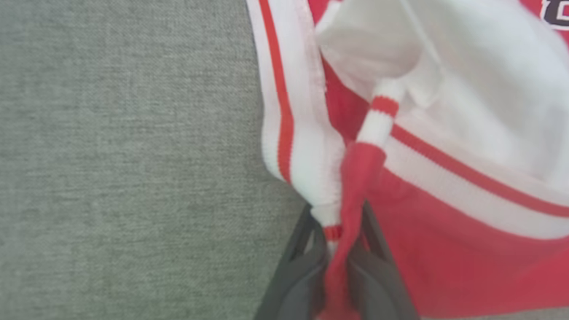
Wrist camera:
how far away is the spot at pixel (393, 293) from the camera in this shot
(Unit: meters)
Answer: about 0.067 m
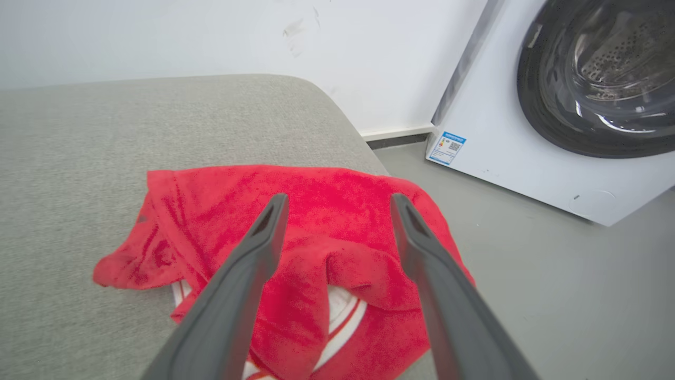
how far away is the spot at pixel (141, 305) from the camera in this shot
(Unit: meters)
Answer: about 0.151 m
